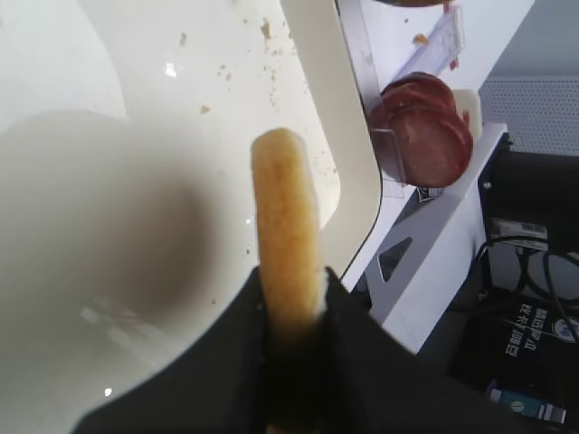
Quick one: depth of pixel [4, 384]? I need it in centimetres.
Somewhere near 13.9 cm.
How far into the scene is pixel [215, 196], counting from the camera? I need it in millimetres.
It's roughly 196 mm from the lens.
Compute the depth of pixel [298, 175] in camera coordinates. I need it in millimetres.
Pixel [298, 175] sits about 95 mm away.
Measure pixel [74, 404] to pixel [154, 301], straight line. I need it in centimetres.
Best guess: 4.4 cm.
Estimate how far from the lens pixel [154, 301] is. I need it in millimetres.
Approximately 179 mm.
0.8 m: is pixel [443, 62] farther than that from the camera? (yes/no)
no
